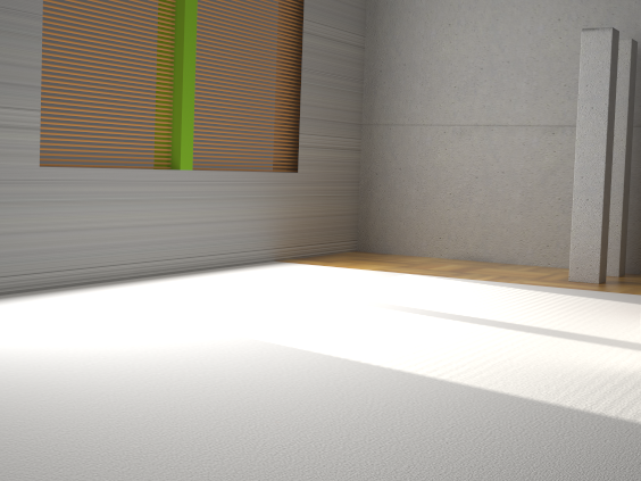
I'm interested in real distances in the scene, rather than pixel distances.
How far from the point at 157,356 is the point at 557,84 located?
201 inches

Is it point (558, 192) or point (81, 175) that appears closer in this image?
point (81, 175)

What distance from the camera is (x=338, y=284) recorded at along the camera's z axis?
6161 mm

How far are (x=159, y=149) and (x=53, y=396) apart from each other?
3.48 metres

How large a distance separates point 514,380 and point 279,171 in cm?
431

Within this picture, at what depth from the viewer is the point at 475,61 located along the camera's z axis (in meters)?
8.14

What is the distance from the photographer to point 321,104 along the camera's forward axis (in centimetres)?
797

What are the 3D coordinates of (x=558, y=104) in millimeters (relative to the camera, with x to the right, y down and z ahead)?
(1821, -1049, 7848)

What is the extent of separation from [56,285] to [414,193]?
3797mm

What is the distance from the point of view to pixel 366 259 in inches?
313

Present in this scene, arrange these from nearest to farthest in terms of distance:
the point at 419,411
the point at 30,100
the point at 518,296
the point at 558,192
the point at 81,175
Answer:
1. the point at 419,411
2. the point at 30,100
3. the point at 81,175
4. the point at 518,296
5. the point at 558,192

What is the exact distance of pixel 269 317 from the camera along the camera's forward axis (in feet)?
15.5

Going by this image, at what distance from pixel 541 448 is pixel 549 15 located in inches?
227

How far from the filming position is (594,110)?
678 cm

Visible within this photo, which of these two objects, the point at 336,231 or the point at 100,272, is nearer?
the point at 100,272

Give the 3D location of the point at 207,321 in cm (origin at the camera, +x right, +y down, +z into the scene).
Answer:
(-51, 37, 453)

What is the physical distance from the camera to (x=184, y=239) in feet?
21.2

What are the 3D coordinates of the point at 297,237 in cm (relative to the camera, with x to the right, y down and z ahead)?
(-18, -3, 777)

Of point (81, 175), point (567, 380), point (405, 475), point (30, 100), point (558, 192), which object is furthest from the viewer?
point (558, 192)

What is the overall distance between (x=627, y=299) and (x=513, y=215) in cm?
212

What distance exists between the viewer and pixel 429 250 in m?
8.41

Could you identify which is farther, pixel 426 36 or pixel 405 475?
pixel 426 36

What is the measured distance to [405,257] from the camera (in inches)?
326
